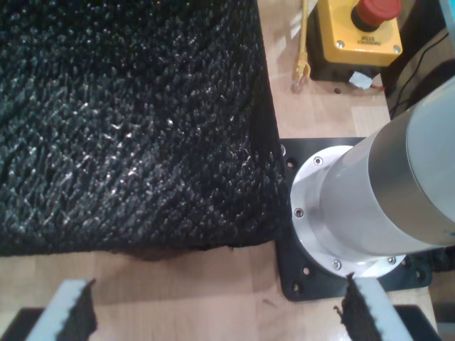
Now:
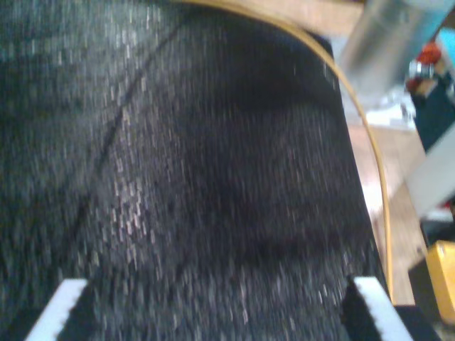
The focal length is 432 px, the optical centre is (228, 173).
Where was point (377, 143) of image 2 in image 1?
out of view
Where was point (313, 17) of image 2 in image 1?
out of view
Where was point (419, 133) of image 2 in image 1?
out of view
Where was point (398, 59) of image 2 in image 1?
out of view
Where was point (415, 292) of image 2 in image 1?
[308, 50]
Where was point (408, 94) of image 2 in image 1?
out of view
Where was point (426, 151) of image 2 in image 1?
out of view
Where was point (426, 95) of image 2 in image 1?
out of view
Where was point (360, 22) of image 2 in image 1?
out of view
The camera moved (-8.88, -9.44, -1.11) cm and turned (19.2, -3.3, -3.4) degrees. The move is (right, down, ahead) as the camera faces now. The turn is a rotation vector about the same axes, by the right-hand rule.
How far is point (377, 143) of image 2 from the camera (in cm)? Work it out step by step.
In image 1: out of view, so can't triangulate
Estimated depth ≈ 59.5 cm
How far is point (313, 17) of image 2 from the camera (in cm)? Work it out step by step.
In image 1: out of view, so can't triangulate
Estimated depth ≈ 78.2 cm
